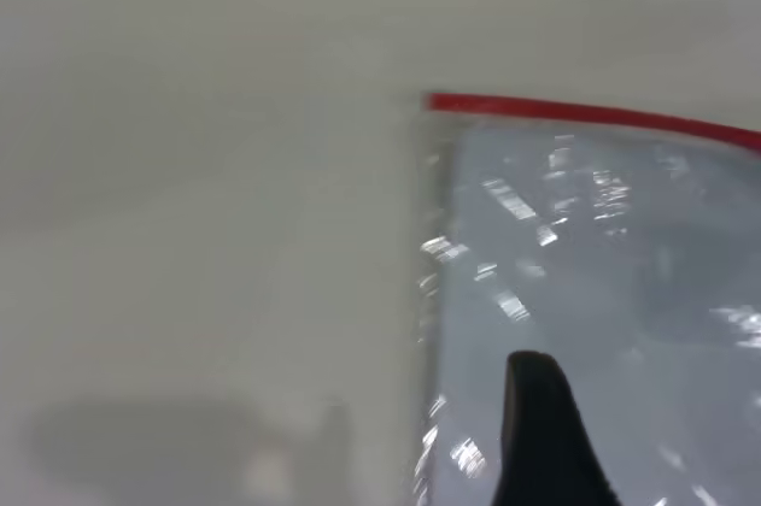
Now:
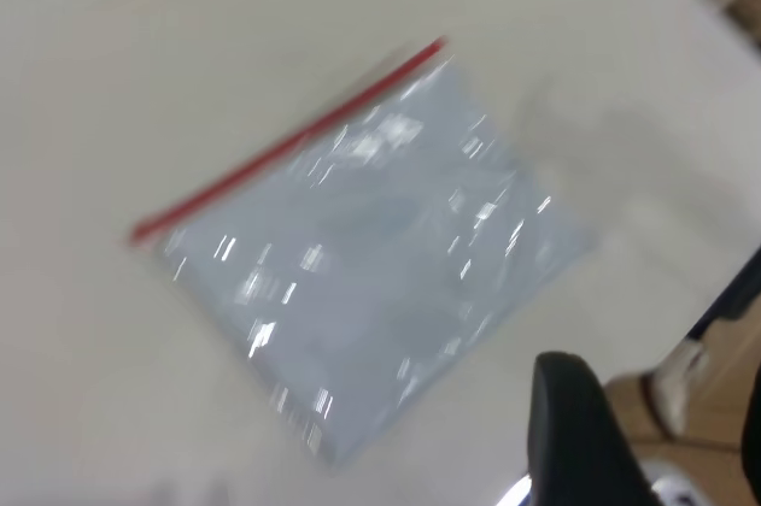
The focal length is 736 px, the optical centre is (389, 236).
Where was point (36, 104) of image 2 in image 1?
[391, 27]
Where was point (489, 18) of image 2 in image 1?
out of view
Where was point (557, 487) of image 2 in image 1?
on the gripper
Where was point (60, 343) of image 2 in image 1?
[327, 347]
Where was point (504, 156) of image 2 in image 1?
out of view
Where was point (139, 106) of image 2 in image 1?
[509, 70]
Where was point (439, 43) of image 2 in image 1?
out of view
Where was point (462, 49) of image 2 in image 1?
out of view
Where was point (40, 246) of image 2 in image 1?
[342, 208]
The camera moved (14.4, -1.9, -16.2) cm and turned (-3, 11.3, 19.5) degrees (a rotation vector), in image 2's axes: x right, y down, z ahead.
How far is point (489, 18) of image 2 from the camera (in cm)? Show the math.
Match in image 1: out of view, so can't triangulate
Estimated depth ≈ 73.7 cm
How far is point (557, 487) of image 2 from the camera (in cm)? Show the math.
Match in image 1: it moves with the camera, so can't triangulate
Estimated depth ≈ 8.5 cm
